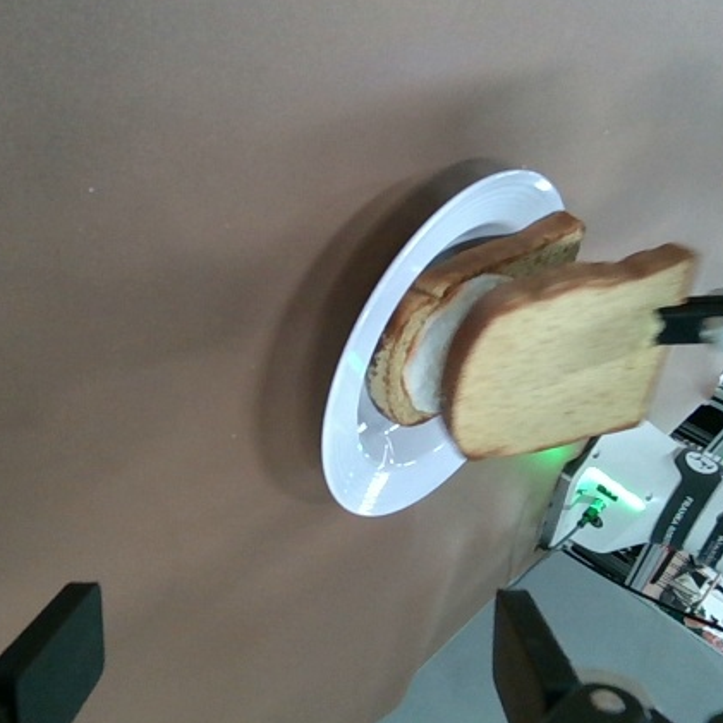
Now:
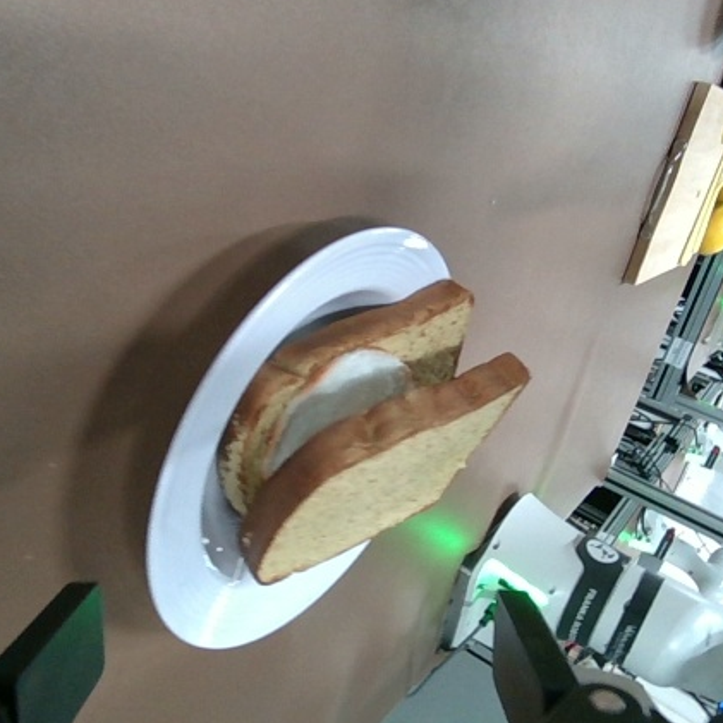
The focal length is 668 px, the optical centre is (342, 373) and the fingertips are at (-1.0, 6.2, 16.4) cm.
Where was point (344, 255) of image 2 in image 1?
[478, 195]
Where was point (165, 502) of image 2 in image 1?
[337, 392]
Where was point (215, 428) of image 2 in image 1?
[373, 338]
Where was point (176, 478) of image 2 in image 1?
[346, 373]
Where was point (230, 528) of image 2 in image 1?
[377, 421]
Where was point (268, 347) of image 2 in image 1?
[415, 272]
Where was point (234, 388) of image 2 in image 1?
[389, 307]
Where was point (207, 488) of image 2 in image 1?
[362, 390]
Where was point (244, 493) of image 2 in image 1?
[387, 393]
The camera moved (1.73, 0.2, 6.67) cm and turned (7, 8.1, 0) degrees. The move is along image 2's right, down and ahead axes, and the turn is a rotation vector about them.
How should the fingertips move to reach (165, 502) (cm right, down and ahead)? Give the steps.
Same point in image 1: (337, 392)
Lens distortion: small
With the camera's turn undone = (337, 392) rotated by (-7, -8.1, 0) degrees = (241, 475)
Shift in x = 241 - 165 = 76 px
Pixels from centre = 241 - 342 = -101 px
Depth = (focal length · move right - pixels from centre · move ahead) / shift = (668 · 1.73 - (-101) · 6.67) / 76 = (1155.64 - (-673.67)) / 76 = 1829.31 / 76 = 24.1 cm
Right of the camera = (x - centre x) · depth / focal length = (165 - 342) · 24.1 / 668 = -6.4 cm
Down from the camera = (y - centre y) · depth / focal length = (502 - 373) · 24.1 / 668 = 4.7 cm
Offset = (right, down, depth) - fingertips = (-6.4, 4.7, 24.1) - (-1.0, 6.2, 16.4) = (-5.4, -1.5, 7.7) cm
Would the fingertips close on that exact spot? no
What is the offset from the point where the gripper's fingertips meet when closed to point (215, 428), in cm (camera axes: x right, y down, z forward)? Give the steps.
Same point in image 1: (373, 338)
Lens distortion: small
With the camera's turn undone = (373, 338) rotated by (-7, -8.1, 0) degrees = (278, 420)
Shift in x = 278 - 215 = 63 px
Pixels from centre = 278 - 342 = -64 px
Depth = (focal length · move right - pixels from centre · move ahead) / shift = (668 · 1.73 - (-64) · 6.67) / 63 = (1155.64 - (-426.88)) / 63 = 1582.52 / 63 = 25.1 cm
Right of the camera = (x - centre x) · depth / focal length = (215 - 342) · 25.1 / 668 = -4.8 cm
Down from the camera = (y - centre y) · depth / focal length = (428 - 373) · 25.1 / 668 = 2.1 cm
Offset = (right, down, depth) - fingertips = (-4.8, 2.1, 25.1) - (-1.0, 6.2, 16.4) = (-3.8, -4.1, 8.7) cm
Would the fingertips close on that exact spot? no
